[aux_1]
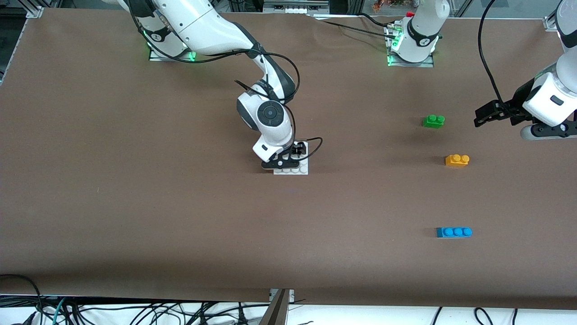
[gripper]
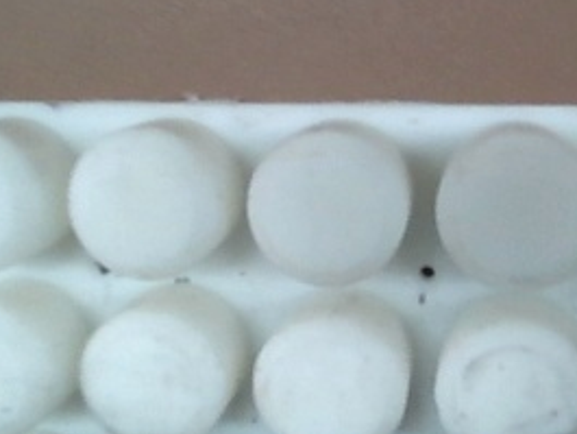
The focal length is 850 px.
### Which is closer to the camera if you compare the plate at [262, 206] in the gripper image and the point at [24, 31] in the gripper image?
the plate at [262, 206] in the gripper image

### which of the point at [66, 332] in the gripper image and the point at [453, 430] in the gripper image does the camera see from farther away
the point at [66, 332] in the gripper image

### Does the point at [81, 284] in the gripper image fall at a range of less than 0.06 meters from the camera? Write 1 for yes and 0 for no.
0

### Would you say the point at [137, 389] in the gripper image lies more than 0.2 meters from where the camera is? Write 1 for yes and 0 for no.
0

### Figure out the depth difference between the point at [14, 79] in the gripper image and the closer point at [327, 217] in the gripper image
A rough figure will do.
0.05 meters

